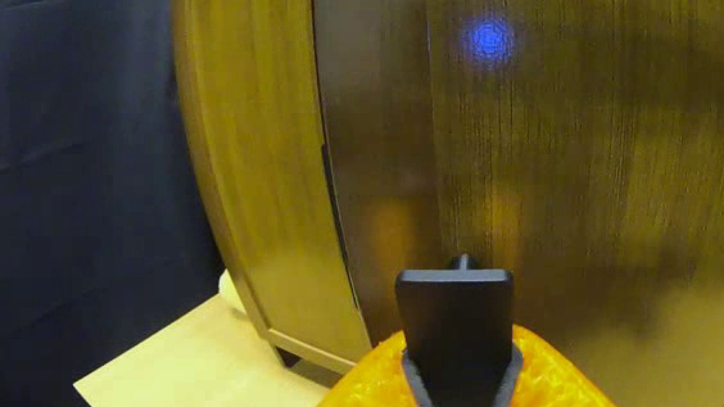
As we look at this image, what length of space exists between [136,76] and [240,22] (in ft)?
2.63

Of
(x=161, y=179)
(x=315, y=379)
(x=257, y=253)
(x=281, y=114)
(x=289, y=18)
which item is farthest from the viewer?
(x=161, y=179)

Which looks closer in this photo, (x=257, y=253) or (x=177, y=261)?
(x=257, y=253)

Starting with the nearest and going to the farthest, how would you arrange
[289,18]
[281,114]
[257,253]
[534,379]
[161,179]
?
[534,379], [289,18], [281,114], [257,253], [161,179]

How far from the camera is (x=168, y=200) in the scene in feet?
3.27

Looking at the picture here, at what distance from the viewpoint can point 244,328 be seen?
674mm

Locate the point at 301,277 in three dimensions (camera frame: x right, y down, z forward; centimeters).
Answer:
(-6.1, 8.2, 39.2)

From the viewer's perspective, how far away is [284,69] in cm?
27.5

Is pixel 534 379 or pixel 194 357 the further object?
pixel 194 357

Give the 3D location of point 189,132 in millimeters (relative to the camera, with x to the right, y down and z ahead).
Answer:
(-173, -71, 376)

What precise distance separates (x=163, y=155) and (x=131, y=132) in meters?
0.11

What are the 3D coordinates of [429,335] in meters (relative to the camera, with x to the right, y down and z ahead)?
(0.018, 0.045, 0.117)

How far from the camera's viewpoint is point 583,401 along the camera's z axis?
8.4cm

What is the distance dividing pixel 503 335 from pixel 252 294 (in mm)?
406

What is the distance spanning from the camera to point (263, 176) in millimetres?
342

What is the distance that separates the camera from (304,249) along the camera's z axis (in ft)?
1.19

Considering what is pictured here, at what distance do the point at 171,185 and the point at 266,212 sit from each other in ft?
2.48

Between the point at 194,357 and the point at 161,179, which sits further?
the point at 161,179

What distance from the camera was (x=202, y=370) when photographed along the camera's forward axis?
0.57 m

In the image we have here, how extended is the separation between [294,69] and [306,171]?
8.6cm

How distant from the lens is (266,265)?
0.41 m

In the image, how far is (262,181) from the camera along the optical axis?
347 millimetres

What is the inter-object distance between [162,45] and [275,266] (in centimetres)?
82.7
